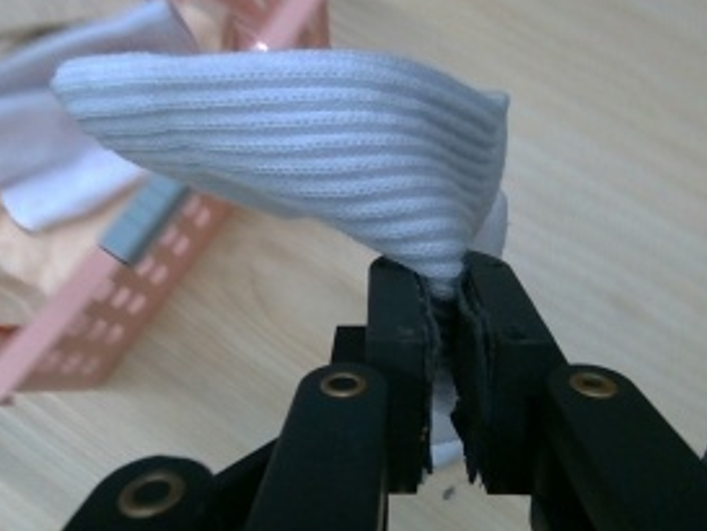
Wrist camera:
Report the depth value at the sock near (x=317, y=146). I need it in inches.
3.4 inches
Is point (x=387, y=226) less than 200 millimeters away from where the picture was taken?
yep
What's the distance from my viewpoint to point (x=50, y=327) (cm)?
17.4 centimeters
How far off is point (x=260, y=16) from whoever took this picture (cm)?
28.1 centimeters
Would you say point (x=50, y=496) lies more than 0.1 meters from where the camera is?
yep
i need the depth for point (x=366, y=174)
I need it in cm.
8.9 centimeters
